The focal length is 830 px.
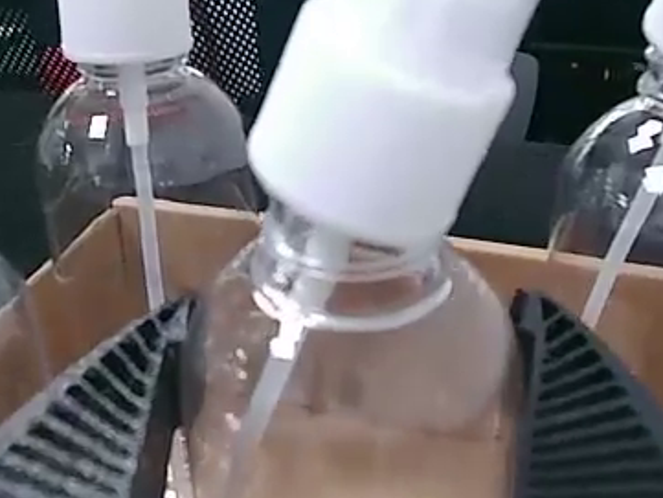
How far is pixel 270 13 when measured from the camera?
420 mm

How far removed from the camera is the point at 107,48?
145 mm

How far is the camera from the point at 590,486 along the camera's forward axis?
93mm

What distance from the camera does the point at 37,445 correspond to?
0.098 meters

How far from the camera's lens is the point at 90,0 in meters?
0.141

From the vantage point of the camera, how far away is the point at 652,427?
0.099 m

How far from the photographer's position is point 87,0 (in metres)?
0.141

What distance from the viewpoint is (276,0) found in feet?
1.363

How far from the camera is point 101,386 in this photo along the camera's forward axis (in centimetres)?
10.6
